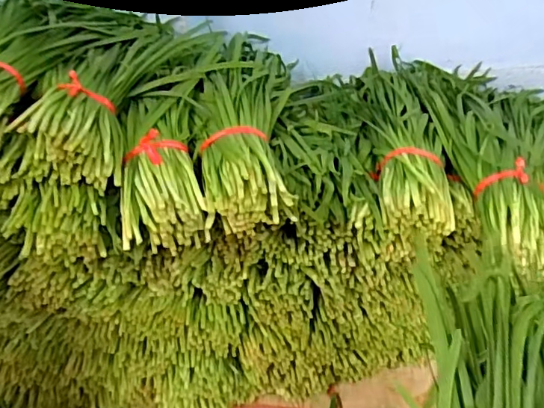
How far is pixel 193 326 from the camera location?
0.772m

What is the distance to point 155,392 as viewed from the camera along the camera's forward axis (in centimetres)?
81.7

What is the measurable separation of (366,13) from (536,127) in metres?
0.344

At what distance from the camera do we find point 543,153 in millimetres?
763

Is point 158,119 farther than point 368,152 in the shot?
No

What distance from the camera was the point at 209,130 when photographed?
66.8cm

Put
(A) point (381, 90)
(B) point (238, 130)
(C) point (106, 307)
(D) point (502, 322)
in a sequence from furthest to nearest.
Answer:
(A) point (381, 90)
(C) point (106, 307)
(B) point (238, 130)
(D) point (502, 322)

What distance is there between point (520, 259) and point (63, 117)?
55.0 centimetres

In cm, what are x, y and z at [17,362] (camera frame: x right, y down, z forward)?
(-38.0, 23.6, 78.1)

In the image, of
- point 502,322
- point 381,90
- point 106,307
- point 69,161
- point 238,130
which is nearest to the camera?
point 502,322

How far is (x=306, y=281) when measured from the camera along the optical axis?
2.493ft

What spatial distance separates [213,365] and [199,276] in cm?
14.4

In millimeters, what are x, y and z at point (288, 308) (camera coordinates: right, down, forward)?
(24, 155, 779)

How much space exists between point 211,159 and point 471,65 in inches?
23.35

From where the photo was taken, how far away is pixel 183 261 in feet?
2.384

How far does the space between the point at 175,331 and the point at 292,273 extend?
0.188 metres

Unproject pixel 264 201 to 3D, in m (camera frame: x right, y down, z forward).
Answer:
(-0.009, -0.003, 0.606)

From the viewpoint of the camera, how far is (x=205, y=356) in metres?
0.777

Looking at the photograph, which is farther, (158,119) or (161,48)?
(161,48)

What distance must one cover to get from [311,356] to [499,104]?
0.511 m

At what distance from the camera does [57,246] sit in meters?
0.605

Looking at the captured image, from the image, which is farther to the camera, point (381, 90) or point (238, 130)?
point (381, 90)

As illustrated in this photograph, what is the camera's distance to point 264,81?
75.0 cm
